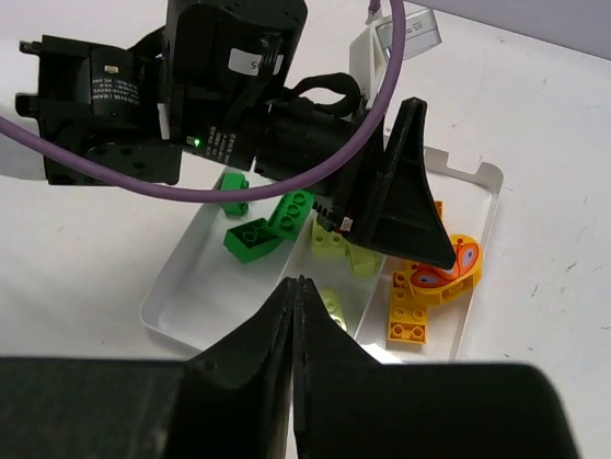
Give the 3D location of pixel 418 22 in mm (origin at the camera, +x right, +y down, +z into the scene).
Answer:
(73, -133, 275)

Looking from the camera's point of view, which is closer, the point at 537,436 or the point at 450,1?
the point at 537,436

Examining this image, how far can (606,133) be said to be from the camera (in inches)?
18.12

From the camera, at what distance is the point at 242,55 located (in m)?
0.226

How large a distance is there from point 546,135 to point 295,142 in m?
0.337

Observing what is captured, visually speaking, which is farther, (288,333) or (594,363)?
(594,363)

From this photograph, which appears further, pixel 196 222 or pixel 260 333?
pixel 196 222

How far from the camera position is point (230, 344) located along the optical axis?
0.290ft

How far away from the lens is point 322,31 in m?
0.576

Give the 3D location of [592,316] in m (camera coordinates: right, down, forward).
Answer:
(0.255, 0.077, 0.369)

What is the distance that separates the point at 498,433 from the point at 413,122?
0.837 feet

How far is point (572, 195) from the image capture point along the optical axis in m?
0.428

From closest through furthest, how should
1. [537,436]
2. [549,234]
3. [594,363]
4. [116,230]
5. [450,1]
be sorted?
[537,436], [594,363], [549,234], [116,230], [450,1]

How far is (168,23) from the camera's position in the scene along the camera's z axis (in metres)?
0.236

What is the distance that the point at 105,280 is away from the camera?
17.00 inches

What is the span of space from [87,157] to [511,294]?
0.356m

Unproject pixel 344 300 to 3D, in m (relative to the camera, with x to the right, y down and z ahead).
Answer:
(0.036, 0.066, 0.395)

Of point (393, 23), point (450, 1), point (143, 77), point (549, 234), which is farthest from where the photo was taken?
point (450, 1)

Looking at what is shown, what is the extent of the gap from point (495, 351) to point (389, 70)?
264 mm

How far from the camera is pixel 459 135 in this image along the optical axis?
0.477 metres

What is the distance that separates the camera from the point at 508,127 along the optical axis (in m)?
0.475

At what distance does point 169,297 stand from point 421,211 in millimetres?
256

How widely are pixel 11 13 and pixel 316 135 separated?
2.136 feet
